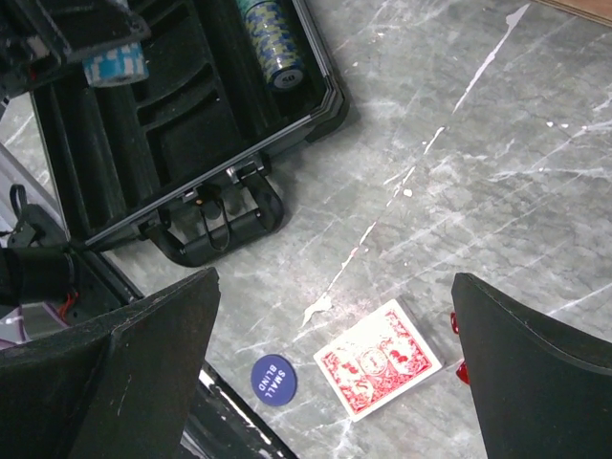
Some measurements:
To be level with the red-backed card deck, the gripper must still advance 5 cm.
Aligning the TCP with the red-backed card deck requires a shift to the right.
